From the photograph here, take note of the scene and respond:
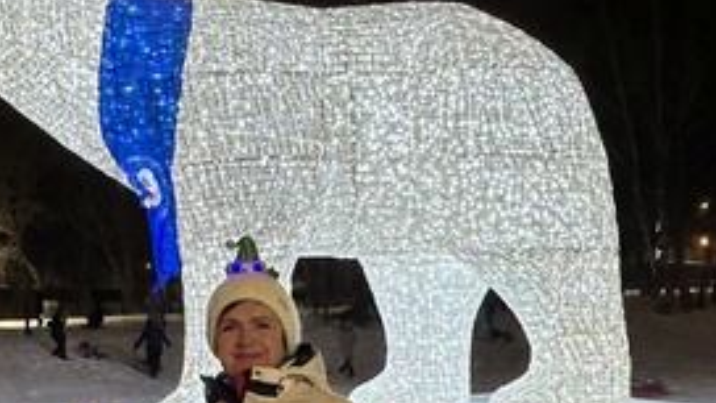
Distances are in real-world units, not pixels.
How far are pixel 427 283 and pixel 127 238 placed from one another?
22.8m

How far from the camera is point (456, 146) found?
26.0ft

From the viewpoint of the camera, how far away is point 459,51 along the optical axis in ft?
26.3

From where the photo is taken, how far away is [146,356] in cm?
1763

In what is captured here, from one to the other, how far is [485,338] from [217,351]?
19.0m

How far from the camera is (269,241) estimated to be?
7.51m

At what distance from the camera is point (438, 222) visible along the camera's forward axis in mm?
7896

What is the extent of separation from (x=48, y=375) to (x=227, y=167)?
8.40m

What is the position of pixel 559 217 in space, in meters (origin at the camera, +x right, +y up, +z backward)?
(1.16, -0.09, -8.11)

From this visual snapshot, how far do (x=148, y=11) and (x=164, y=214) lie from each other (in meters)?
1.14

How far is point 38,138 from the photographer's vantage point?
1198 inches

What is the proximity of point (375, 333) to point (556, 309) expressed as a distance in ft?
41.8

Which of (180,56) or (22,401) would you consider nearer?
(180,56)

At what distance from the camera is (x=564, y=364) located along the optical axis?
27.5 ft

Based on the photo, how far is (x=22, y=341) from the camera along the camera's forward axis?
17723 millimetres

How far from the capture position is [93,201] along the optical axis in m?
30.4

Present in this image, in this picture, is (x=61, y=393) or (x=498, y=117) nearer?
(x=498, y=117)

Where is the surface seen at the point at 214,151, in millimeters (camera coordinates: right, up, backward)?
(-780, 273, -7427)

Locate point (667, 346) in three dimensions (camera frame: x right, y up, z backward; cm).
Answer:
(445, -210, -2023)

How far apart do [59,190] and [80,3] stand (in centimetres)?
2480

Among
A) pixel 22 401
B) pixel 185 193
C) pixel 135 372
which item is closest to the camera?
pixel 185 193

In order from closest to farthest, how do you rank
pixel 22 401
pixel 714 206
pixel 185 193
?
pixel 185 193, pixel 22 401, pixel 714 206

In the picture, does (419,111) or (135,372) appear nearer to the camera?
(419,111)
